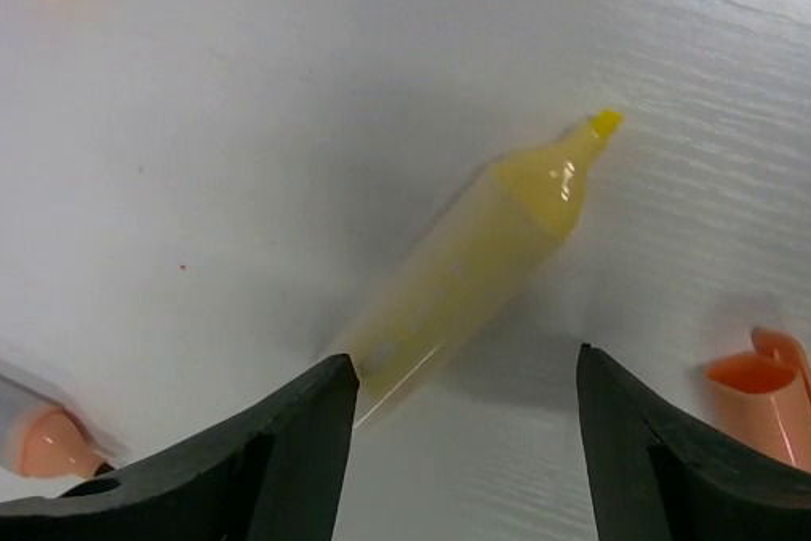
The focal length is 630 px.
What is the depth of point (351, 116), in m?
0.148
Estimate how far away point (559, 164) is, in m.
0.142
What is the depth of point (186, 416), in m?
0.182
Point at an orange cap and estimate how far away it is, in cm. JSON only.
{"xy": [53, 450], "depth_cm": 18.3}
